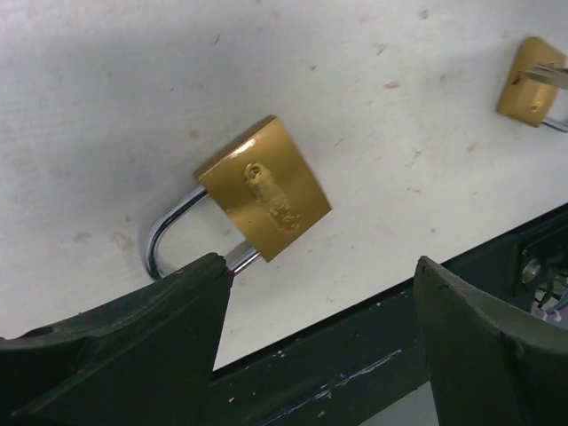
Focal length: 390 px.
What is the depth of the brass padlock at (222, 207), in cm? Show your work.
Physical span ≈ 5.8 cm
Opposite edges: (195, 172), (260, 256)
Span in the image = √((260 - 195)² + (256 - 172)²) = 106 px
Distance from the camera = focal length · physical span / span in the image = 390 · 5.8 / 106 = 21.3 cm
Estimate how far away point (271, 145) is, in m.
0.194
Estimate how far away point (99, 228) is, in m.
0.181
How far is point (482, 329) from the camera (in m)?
0.079
